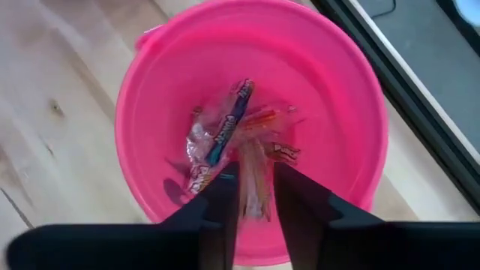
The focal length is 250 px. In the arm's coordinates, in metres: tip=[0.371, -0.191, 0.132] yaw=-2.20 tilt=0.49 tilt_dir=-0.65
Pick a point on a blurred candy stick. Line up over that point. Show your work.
Blurred candy stick: at (254, 184)
Spot straight below the gripper: (249, 170)
Error right in the image ≈ 0.005 m
Error up in the image ≈ -0.011 m
Image right, in the arm's axes = (cos(yaw), sin(yaw)) = (cos(-2.20), sin(-2.20)) = (-0.589, -0.808)
Image up, in the arm's axes = (-sin(yaw), cos(yaw)) = (0.808, -0.589)
Move = error right · image right + error up · image up = 0.005 · (-0.589, -0.808) + (-0.011) · (0.808, -0.589) = (-0.012, 0.002) m
Goal = tip + move = (0.371, -0.191) + (-0.012, 0.002) = (0.359, -0.189) m
Length of the move = √((-0.012)² + 0.002²) = 0.012 m
Lined up already (within 0.02 m)? 0.012 < 0.02, so yes
